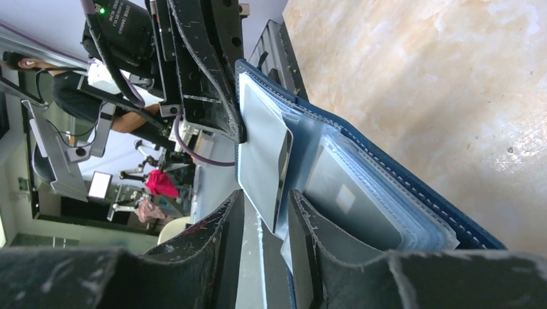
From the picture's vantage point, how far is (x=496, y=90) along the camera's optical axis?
165mm

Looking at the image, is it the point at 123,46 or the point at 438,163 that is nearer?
the point at 438,163

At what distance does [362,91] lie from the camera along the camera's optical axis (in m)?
0.281

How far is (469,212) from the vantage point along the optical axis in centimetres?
16.1

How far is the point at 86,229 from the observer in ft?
14.115

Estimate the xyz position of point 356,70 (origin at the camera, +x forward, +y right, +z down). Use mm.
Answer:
(299, 89, -93)

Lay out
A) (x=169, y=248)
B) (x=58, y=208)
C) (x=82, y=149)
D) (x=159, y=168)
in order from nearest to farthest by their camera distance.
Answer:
(x=169, y=248) < (x=82, y=149) < (x=159, y=168) < (x=58, y=208)

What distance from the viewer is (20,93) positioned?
2.137 feet

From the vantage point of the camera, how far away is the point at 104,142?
30.15 inches

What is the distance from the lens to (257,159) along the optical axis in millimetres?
176

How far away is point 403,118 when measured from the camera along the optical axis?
22.4 centimetres

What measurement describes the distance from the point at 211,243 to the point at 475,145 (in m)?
0.168

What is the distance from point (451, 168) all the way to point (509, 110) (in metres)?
0.044

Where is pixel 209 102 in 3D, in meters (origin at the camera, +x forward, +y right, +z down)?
(0.214, -0.049, -0.042)

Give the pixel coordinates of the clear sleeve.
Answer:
(413, 225)

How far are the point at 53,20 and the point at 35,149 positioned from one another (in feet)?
0.986

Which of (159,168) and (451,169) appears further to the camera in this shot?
(159,168)

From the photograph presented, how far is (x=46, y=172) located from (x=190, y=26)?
54.9cm
